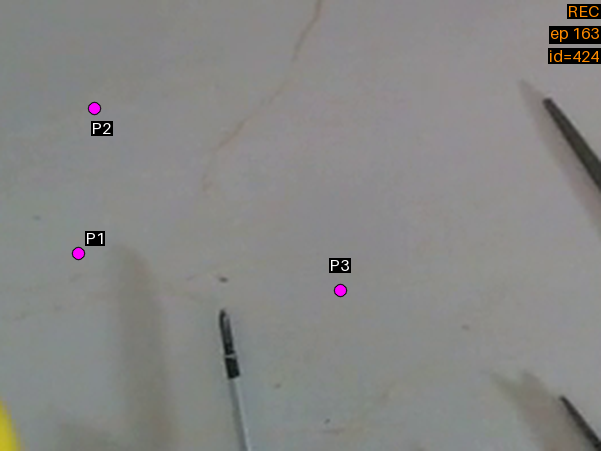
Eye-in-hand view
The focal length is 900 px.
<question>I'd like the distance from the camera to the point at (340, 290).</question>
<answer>216 mm</answer>
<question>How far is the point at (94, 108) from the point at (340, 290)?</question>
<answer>72 mm</answer>
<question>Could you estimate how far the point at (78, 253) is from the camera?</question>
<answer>219 mm</answer>
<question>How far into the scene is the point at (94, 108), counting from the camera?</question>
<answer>219 mm</answer>
